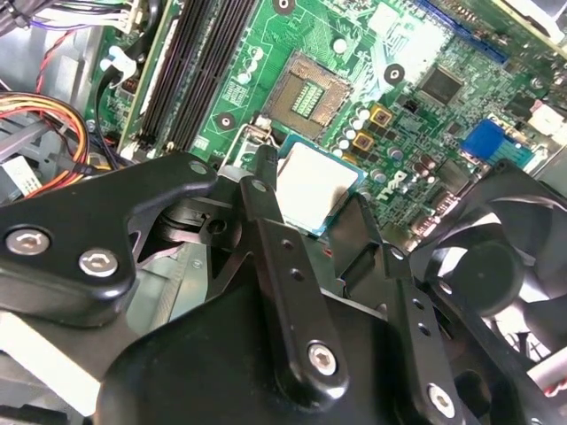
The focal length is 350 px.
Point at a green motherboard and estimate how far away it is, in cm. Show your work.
Position in the image: (384, 81)
Opposite edges: (242, 34), (528, 159)
Size in pixels = sqrt((528 - 242)**2 + (159 - 34)**2) = 312 px
True size ~ 18.1 cm
Distance from the camera = focal length * true size / size in pixels = 350 * 18.1 / 312 = 20.3 cm
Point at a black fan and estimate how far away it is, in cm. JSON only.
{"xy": [508, 225], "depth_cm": 17.1}
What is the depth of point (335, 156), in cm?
14.4
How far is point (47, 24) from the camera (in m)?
0.148
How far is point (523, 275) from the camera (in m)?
0.148
